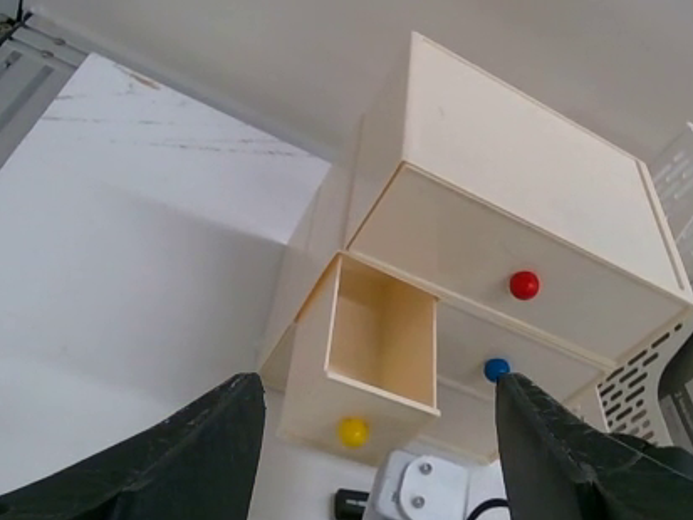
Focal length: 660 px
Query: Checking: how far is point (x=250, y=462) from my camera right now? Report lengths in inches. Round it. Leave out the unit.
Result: 5
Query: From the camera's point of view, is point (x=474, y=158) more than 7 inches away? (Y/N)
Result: Y
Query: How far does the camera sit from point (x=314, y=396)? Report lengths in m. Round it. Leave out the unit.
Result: 0.37
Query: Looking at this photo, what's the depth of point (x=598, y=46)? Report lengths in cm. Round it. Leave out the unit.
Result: 67
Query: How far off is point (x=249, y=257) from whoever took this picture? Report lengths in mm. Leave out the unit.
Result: 610
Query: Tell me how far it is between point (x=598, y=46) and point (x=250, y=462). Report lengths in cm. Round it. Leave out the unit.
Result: 66
